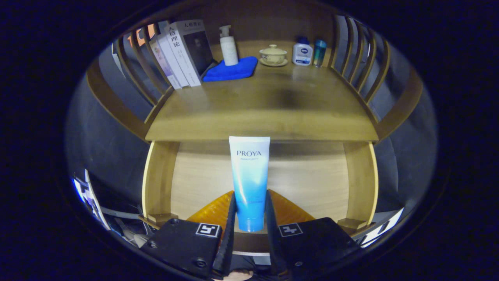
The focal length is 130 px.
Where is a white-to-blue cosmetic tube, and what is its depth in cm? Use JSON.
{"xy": [250, 180], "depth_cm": 11.1}
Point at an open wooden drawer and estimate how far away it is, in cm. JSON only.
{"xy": [304, 183], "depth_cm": 26.2}
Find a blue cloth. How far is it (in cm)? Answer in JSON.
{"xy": [232, 69], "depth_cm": 29.1}
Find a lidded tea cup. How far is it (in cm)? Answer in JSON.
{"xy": [273, 54], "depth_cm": 26.4}
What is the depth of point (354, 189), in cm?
21.4
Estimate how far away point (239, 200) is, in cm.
11.4
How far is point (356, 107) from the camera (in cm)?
21.5
